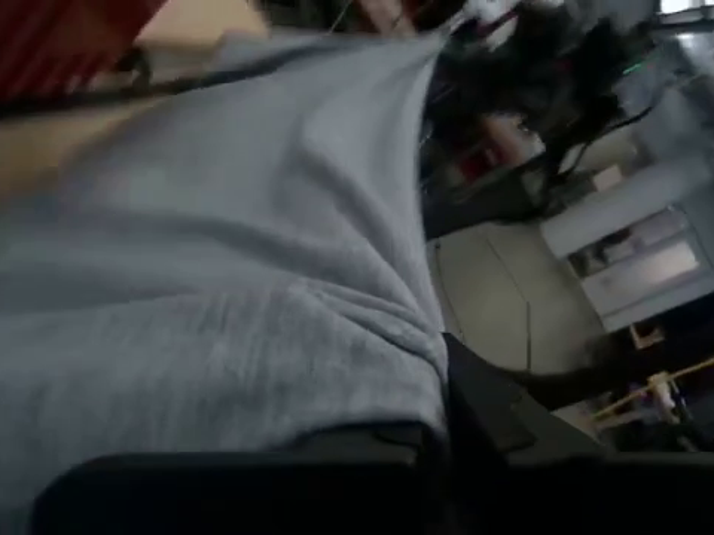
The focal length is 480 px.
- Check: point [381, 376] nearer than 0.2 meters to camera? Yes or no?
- Yes
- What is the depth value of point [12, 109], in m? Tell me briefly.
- Maybe 0.533 meters.
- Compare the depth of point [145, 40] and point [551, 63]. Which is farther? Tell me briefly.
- Point [145, 40] is the farther one.
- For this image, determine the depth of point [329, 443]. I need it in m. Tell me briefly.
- The camera is 0.060 meters from point [329, 443].
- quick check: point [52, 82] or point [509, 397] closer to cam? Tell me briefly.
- Point [509, 397].
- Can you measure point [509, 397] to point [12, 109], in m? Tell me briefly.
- Just about 0.628 meters.
